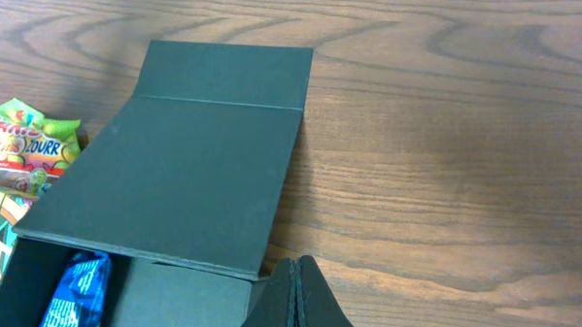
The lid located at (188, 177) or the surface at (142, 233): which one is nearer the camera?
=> the surface at (142, 233)
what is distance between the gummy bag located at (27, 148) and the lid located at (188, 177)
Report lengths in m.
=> 0.193 m
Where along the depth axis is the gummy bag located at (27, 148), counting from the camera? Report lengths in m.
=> 0.323 m
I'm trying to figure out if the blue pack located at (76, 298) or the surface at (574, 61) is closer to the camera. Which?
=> the blue pack located at (76, 298)
